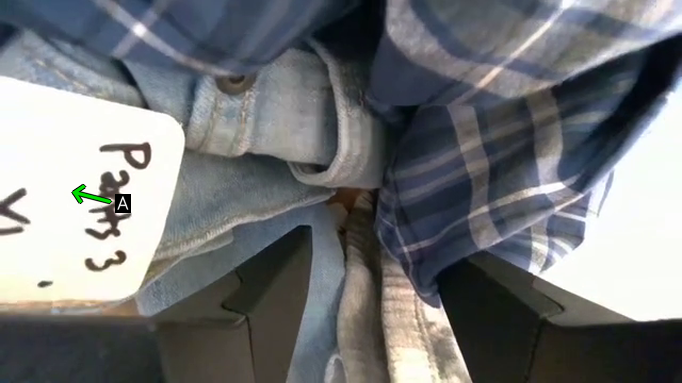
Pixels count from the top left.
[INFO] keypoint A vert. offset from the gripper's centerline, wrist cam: 1.3 inches up
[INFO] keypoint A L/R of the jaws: left
